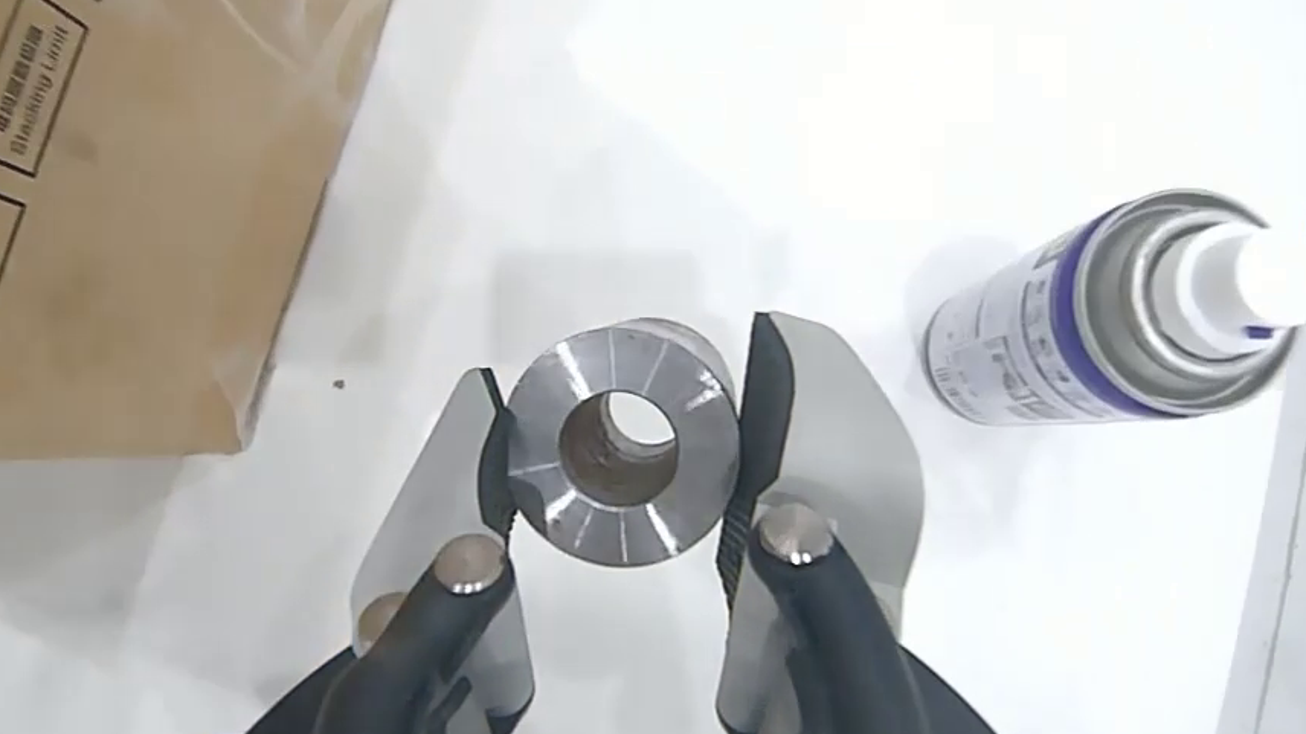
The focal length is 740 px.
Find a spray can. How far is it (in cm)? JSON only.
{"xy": [1167, 305], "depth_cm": 12.8}
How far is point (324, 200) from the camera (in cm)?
25.4
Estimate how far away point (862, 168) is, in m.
0.24
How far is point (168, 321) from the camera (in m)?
0.20
